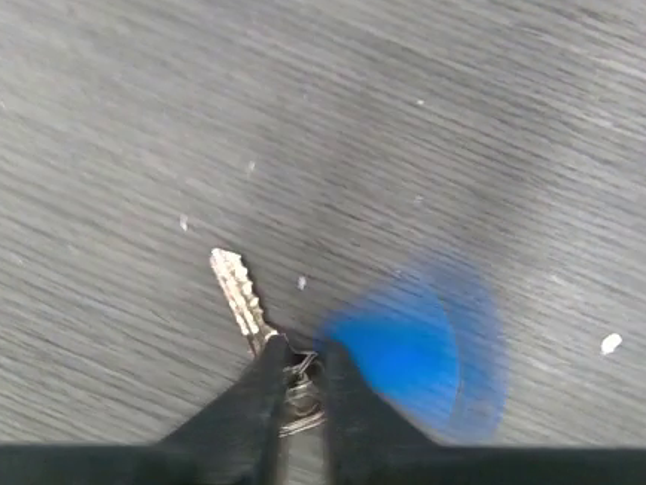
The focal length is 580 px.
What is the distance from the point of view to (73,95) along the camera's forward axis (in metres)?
0.152

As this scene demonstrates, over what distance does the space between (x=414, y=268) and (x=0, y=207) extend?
0.368ft

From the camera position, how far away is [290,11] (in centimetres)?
14.6

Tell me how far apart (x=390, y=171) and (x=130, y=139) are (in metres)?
0.068

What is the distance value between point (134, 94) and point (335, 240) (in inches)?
2.50

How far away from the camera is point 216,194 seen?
15.2 centimetres

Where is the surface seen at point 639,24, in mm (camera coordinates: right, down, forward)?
(74, -51, 140)

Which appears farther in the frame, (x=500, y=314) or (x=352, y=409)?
(x=500, y=314)

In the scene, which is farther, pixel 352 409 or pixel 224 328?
pixel 224 328

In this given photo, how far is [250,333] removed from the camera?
0.154 meters

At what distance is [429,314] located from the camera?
15.1 centimetres

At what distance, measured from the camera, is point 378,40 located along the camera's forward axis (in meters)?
0.145

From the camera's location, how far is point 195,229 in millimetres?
153

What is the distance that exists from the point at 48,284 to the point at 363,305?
86 mm

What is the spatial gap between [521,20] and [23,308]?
0.491ft

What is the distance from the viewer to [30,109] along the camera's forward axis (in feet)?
0.504

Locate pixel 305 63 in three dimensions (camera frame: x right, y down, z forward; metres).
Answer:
(-0.004, -0.044, 0.147)

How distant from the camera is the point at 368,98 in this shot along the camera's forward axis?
14.7 centimetres

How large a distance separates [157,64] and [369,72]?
0.054 metres

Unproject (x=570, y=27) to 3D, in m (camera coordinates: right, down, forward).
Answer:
(0.059, -0.051, 0.141)

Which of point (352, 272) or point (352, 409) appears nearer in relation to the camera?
point (352, 409)
